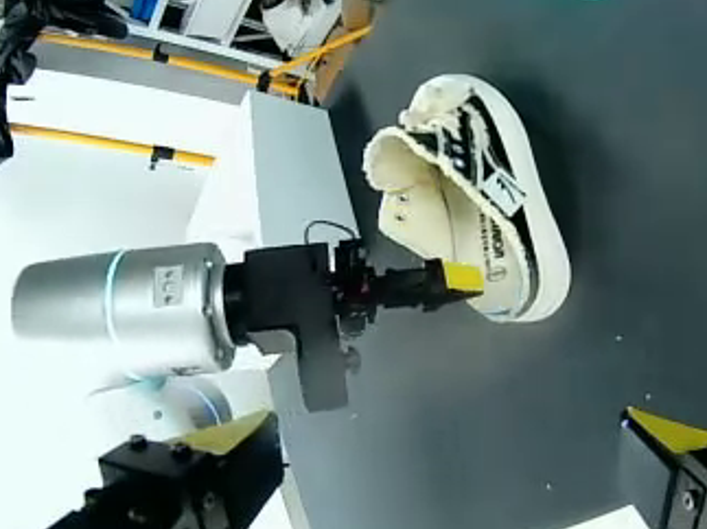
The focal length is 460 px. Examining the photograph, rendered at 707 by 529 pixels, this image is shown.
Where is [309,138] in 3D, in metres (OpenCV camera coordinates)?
(-0.068, -0.183, 0.660)

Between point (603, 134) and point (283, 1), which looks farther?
point (283, 1)

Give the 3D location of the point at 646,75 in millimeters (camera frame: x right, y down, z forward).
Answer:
(220, -150, 282)

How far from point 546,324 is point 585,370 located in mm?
53

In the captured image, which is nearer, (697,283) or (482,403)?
(697,283)

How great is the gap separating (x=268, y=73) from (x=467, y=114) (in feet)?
6.646

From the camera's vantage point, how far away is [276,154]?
60.8cm

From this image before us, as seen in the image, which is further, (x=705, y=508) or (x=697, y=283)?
(x=697, y=283)

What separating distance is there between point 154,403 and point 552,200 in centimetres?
36.5

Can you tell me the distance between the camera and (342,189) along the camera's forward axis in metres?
0.639

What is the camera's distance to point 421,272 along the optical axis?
336 millimetres

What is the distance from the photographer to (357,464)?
1.889 feet

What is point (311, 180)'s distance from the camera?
616mm

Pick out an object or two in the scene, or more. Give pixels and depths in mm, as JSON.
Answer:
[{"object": "shoe", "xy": [462, 186], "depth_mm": 336}]

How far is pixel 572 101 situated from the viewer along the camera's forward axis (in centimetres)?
34.4

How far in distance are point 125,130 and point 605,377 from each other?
2.221 meters

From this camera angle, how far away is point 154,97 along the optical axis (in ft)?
6.716

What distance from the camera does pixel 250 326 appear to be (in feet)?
1.001
